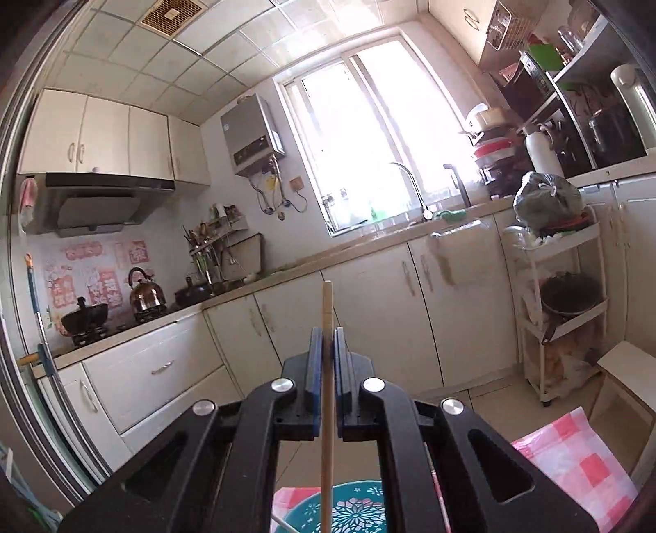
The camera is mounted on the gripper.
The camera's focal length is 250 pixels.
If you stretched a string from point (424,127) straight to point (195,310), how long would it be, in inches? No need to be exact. 70in
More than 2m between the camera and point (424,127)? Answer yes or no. no
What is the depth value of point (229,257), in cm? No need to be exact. 168cm
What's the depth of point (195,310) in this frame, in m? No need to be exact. 1.23m
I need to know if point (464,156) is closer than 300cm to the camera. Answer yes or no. yes
